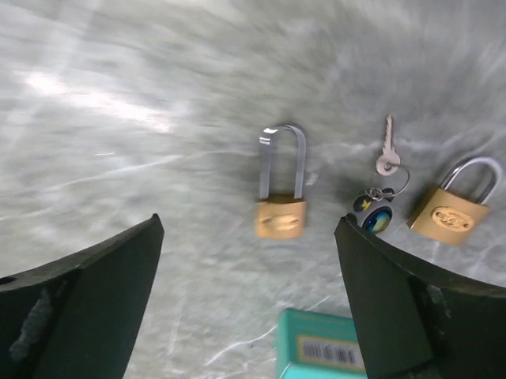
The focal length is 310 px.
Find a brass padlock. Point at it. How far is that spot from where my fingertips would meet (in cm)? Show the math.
Where the fingertips would meet: at (247, 226), depth ≈ 14.9 cm
Brass padlock: at (445, 217), depth ≈ 18.9 cm
Forward = object depth − fingertip depth = 18.9 − 14.9 = 4.0 cm
Right of the fingertips ≈ 12.0 cm
Down from the fingertips ≈ 0.0 cm
Distance = √(forward² + right² + down²) = √(4.0² + 12.0² + 0.0²) = 12.6 cm
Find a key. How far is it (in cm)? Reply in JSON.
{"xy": [385, 167], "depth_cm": 18.8}
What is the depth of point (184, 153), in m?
0.190
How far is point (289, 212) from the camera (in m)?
0.196
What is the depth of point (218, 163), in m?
0.192
